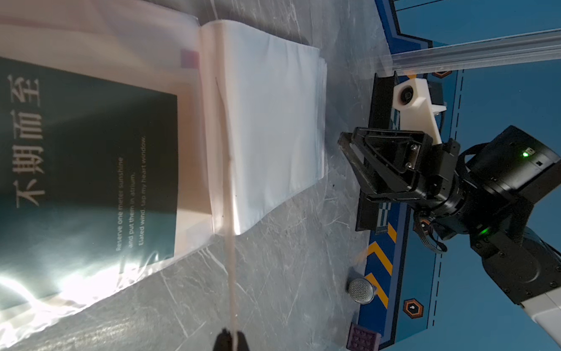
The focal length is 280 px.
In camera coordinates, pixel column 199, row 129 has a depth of 6.9 in.
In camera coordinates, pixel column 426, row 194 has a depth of 13.2 in.
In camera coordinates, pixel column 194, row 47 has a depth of 6.7 in.
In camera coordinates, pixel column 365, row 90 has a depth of 23.3 in.
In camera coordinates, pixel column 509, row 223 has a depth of 14.6 in.
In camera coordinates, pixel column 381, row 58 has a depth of 26.8 in.
